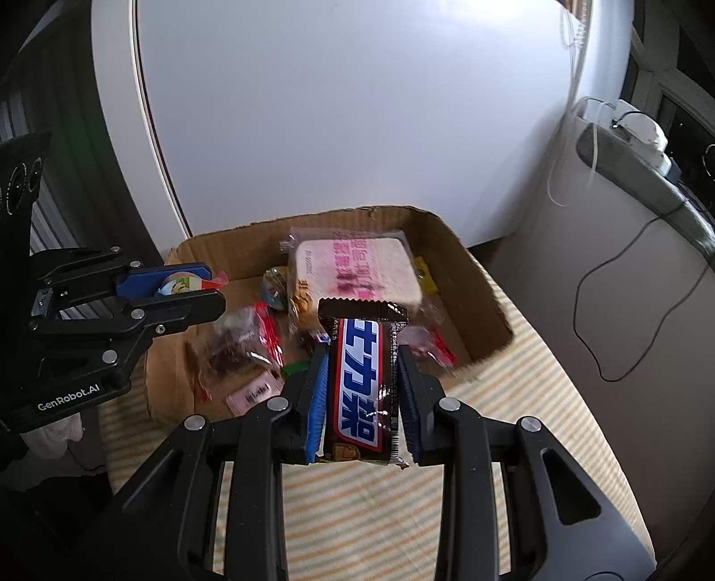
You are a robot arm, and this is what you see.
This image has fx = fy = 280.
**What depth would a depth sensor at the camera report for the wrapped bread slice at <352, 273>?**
~8.8 inches.

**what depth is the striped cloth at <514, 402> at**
~7.8 inches.

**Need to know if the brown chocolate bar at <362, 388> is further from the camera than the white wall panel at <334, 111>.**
Nope.

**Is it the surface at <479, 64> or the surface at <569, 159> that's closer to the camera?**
The surface at <479, 64>.

